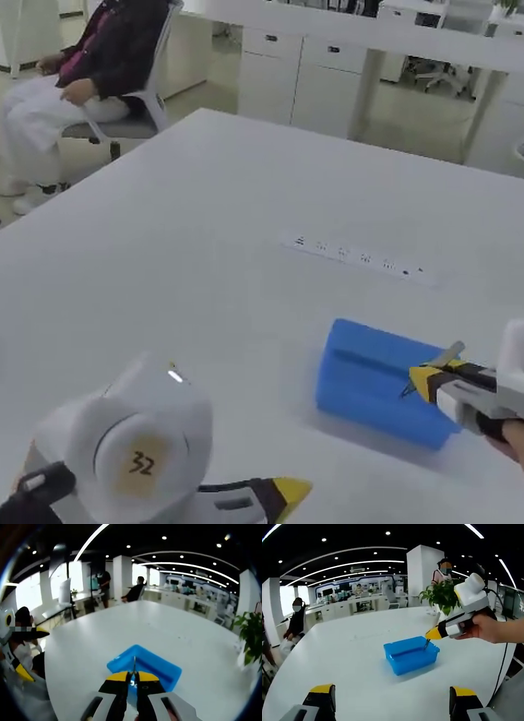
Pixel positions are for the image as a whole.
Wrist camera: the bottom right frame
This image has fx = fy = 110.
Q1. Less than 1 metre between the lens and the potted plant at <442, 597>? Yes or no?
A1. yes

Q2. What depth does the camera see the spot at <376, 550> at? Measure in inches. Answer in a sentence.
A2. The distance between the lens and the spot at <376, 550> is 129.2 inches.

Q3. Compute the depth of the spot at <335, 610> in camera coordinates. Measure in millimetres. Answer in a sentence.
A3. The range from the camera to the spot at <335, 610> is 2295 millimetres.

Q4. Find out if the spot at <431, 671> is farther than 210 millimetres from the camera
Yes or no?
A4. yes

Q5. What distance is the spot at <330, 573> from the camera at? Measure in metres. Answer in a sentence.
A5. The depth of the spot at <330, 573> is 4.359 metres.

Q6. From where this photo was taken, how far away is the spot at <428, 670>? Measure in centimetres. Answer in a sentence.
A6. The spot at <428, 670> appears at a camera distance of 30.5 centimetres.

